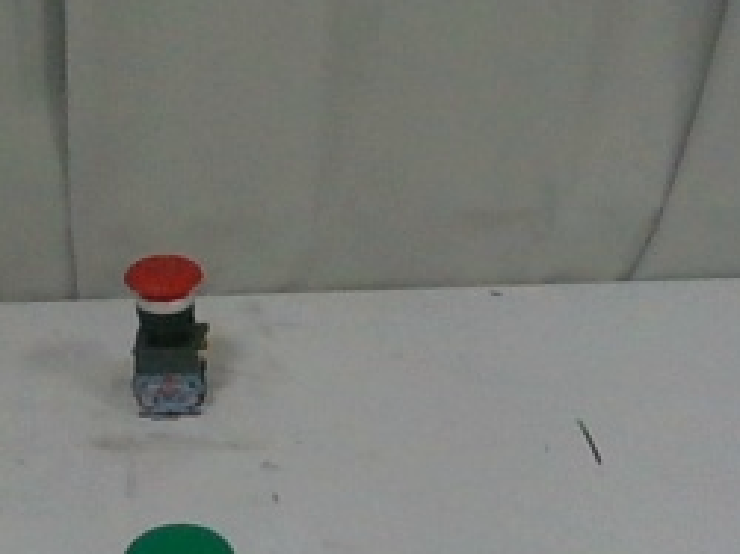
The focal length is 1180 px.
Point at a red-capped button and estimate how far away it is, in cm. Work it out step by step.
Location: (158, 277)
Endpoints: (125, 278), (202, 278)
Apparent span = 202 - 125 = 77 px
True span ~ 3.7 cm
Depth = focal length * true span / apparent span = 1180 * 3.7 / 77 = 56.7 cm
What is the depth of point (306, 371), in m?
0.635
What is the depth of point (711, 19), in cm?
61.7
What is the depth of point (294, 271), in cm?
69.6
